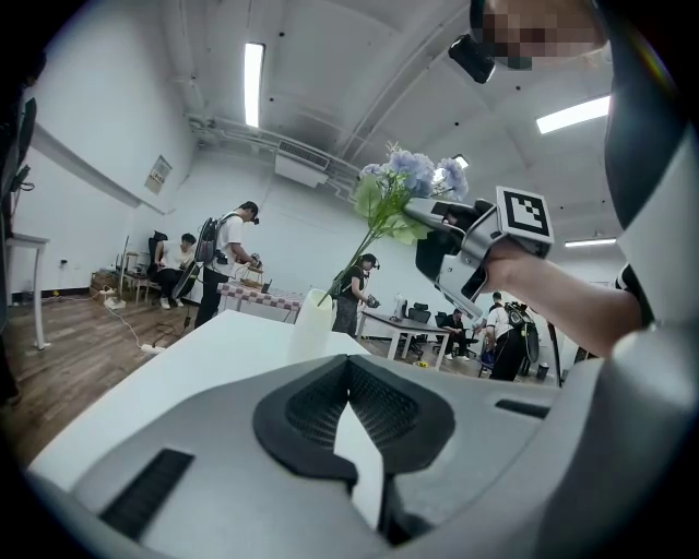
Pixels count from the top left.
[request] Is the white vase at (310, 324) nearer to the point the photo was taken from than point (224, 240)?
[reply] yes
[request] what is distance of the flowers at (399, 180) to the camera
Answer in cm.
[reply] About 21.6 cm from the camera.
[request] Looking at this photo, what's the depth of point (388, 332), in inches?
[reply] About 155.4 in.
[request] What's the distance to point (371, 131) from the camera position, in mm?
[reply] 2079 mm, roughly.
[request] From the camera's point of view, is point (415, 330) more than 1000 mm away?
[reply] yes
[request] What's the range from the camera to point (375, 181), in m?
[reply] Maybe 0.234 m.
